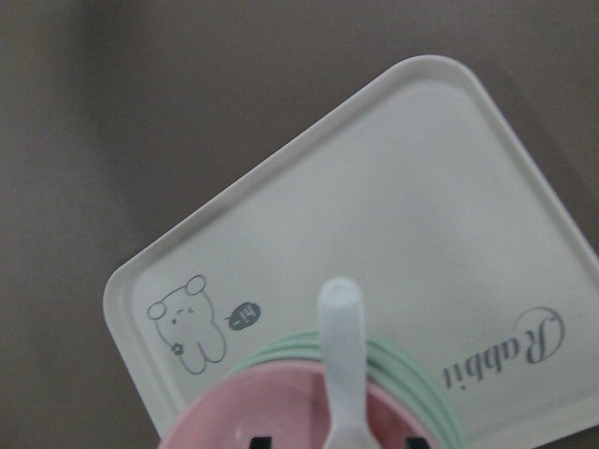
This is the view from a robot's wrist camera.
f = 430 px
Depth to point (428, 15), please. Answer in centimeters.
25.9 centimeters
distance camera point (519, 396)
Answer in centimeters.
24.9 centimeters
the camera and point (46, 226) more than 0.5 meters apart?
No
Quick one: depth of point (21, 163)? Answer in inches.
15.1 inches
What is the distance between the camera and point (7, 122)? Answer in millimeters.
388 millimeters
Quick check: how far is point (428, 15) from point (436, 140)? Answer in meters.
0.075 meters
